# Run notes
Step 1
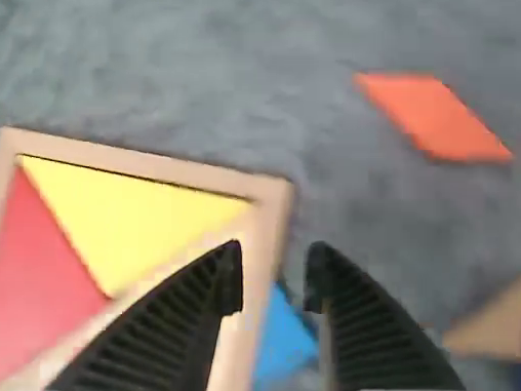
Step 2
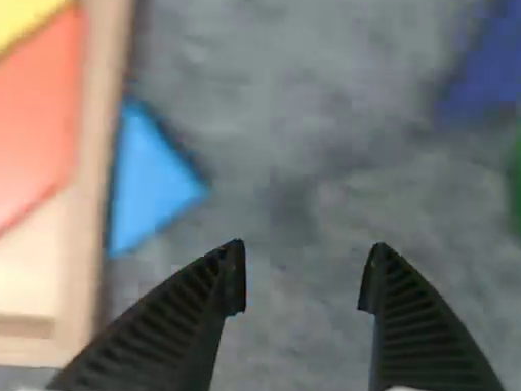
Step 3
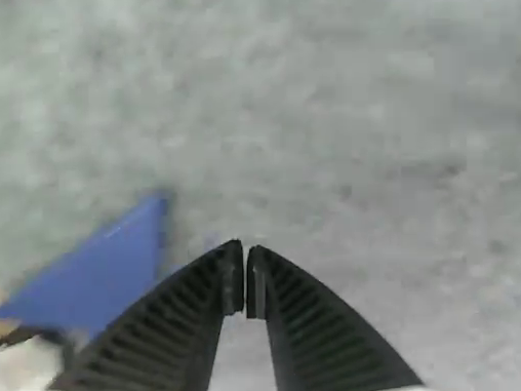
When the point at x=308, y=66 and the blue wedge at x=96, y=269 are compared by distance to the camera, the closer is the point at x=308, y=66.
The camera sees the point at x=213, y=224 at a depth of 14.0 cm.
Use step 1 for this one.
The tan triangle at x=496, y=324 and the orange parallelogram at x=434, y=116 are 9.4 cm apart.
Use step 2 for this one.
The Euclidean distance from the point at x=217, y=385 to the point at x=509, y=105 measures 13.6 cm.
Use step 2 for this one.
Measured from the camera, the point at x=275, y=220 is 15.5 cm away.
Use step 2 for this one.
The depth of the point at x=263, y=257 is 15.7 cm.
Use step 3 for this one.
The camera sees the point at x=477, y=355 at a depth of 16.3 cm.
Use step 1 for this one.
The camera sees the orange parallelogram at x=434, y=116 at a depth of 20.2 cm.
